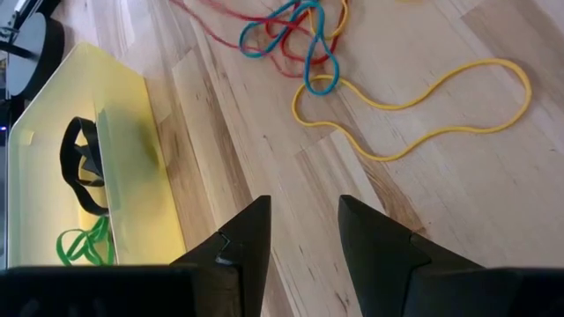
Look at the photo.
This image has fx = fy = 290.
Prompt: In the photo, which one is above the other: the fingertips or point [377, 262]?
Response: In the photo, the fingertips are above point [377, 262].

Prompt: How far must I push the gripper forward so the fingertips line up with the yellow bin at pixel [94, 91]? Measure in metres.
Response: The yellow bin at pixel [94, 91] is 0.160 metres ahead.

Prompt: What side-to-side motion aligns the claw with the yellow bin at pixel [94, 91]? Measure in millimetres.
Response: Around 179 millimetres left.

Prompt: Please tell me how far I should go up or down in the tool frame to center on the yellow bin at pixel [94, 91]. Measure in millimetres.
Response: The up/down offset of the yellow bin at pixel [94, 91] from the tool axis, in gripper coordinates, is 28 millimetres up.

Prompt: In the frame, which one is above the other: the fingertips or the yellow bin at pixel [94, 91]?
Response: In the frame, the yellow bin at pixel [94, 91] is above the fingertips.

